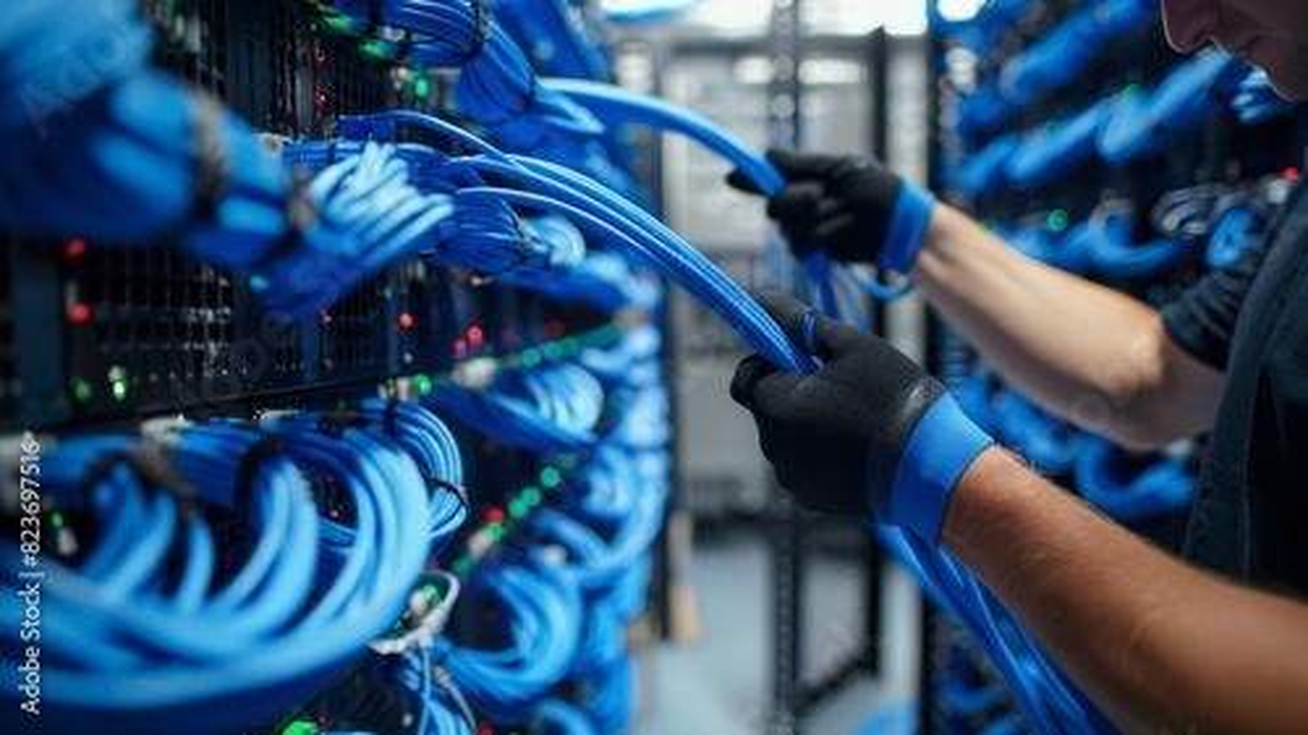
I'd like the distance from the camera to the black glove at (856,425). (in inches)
21.7

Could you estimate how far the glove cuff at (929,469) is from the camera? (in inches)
21.1

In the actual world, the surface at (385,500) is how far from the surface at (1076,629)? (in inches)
13.6

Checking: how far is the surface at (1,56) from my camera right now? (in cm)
30.8

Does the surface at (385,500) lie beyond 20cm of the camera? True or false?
true

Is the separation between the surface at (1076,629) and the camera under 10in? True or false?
false

